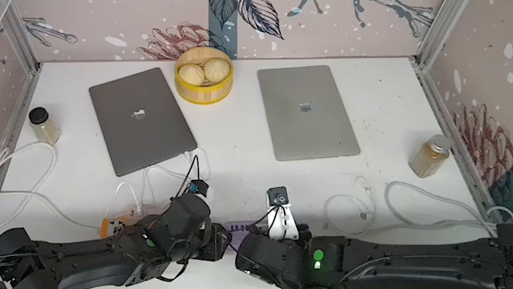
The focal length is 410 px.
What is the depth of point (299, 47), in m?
1.25
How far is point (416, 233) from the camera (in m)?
0.91
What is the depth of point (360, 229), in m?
0.89
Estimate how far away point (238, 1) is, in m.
1.15
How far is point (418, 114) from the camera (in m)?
1.11
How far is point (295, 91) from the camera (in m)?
1.16
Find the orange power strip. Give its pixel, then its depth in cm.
(109, 224), 88.1 cm
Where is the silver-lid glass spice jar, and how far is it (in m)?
(429, 156), 0.927 m
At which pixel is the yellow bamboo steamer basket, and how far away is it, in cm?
(204, 75), 113.1 cm
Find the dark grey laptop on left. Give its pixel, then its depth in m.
(142, 125), 1.080 m
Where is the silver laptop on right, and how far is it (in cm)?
(306, 114), 109.1 cm
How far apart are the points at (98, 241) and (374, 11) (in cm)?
97.3
